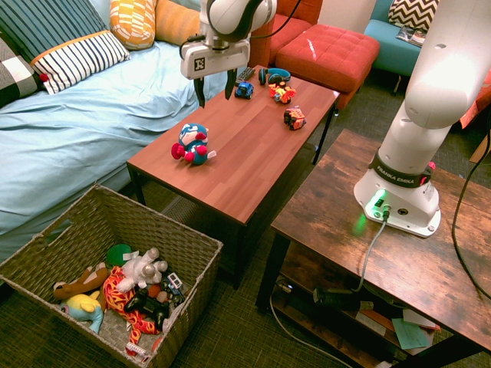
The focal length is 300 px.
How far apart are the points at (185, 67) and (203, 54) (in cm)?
5.6
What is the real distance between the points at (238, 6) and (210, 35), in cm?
16.8
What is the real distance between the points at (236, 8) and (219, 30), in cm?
5.5
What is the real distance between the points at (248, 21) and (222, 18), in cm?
4.9
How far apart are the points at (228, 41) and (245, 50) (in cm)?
20.6
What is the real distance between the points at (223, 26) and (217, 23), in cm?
1.4
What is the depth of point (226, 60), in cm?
79.8
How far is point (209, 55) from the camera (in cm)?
75.8
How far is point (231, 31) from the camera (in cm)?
59.2
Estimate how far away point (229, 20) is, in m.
0.578
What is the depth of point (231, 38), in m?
0.609
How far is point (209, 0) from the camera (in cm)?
58.1
